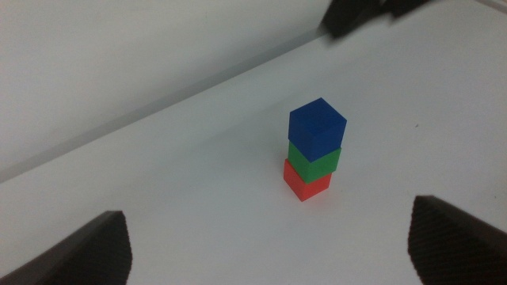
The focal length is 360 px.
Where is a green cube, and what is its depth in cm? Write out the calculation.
Pixel: (312, 170)
Endpoints: (289, 161), (335, 167)
Size in the image = sqrt((335 - 289)^2 + (167 - 161)^2) = 46 px
Actual size ≈ 6.3 cm
Depth = focal length * actual size / size in the image = 360 * 6.3 / 46 = 49.3 cm
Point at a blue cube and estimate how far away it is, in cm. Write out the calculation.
Pixel: (318, 123)
Endpoints: (291, 142), (342, 116)
Size in the image = sqrt((342 - 291)^2 + (142 - 116)^2) = 57 px
Actual size ≈ 7.2 cm
Depth = focal length * actual size / size in the image = 360 * 7.2 / 57 = 45.5 cm
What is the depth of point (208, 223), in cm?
50.6
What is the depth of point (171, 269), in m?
0.467
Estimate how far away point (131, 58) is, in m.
0.633
